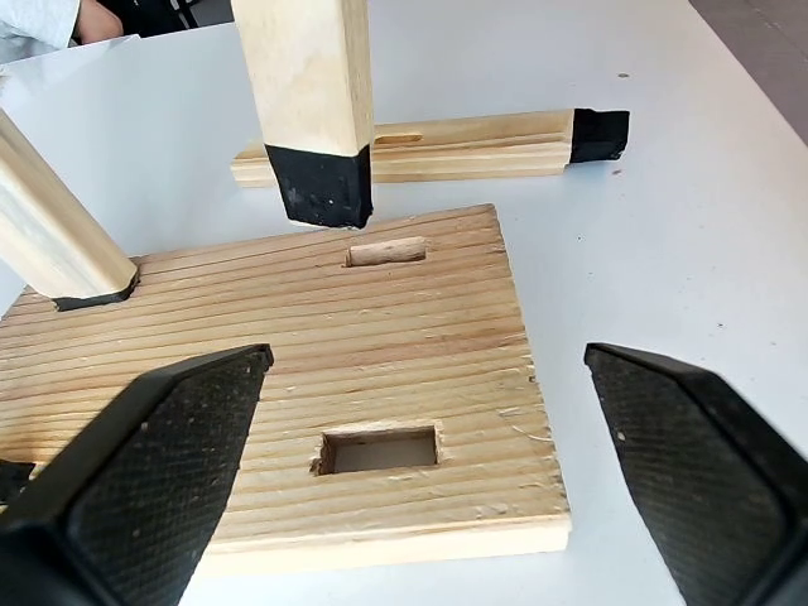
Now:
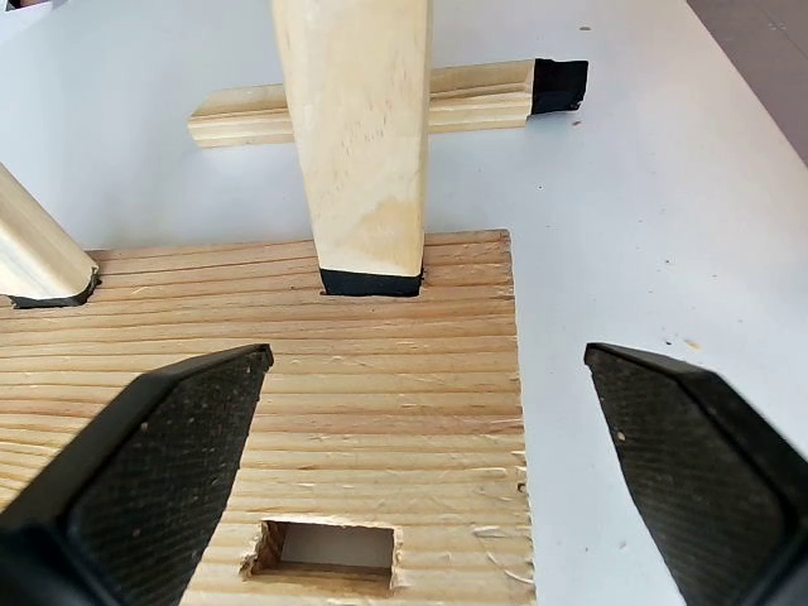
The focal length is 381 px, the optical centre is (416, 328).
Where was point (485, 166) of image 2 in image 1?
[521, 214]
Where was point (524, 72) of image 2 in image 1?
[563, 122]
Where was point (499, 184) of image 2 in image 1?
[536, 234]
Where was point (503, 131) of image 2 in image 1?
[539, 179]
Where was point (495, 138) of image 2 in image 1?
[532, 185]
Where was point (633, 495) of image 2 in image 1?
on the gripper
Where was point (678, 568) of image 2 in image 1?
on the gripper
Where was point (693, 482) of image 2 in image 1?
on the gripper
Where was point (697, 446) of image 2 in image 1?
on the gripper
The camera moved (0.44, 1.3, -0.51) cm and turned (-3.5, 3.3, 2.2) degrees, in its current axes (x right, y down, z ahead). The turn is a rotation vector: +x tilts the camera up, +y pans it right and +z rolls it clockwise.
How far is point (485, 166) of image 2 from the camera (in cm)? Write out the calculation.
In image 1: (521, 214)
Lens distortion: small
With the camera's turn undone = (521, 214) rotated by (3.5, -3.3, -2.2) degrees = (495, 186)
Disparity in y = 186 − 166 = 20 px
Pixels from centre = 186 − 328 = -142 px
Depth = (focal length × move down − pixels from centre × move ahead) ÷ disparity = (381 × 1.3 − (-142) × (-0.51)) ÷ 20 = (495.3 − 72.42) ÷ 20 = 422.88 ÷ 20 = 21.1 cm
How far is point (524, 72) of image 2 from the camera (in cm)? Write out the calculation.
In image 1: (563, 122)
Lens distortion: small
With the camera's turn undone = (563, 122) rotated by (3.5, -3.3, -2.2) degrees = (535, 90)
Disparity in y = 90 − 72 = 18 px
Pixels from centre = 90 − 328 = -238 px
Depth = (focal length × move down − pixels from centre × move ahead) ÷ disparity = (381 × 1.3 − (-238) × (-0.51)) ÷ 18 = (495.3 − 121.38) ÷ 18 = 373.92 ÷ 18 = 20.8 cm
